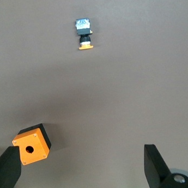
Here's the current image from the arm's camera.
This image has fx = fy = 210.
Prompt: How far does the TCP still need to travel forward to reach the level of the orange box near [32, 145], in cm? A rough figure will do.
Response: 38

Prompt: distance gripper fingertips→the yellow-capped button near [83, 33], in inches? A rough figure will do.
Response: 16

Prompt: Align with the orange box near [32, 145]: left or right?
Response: left

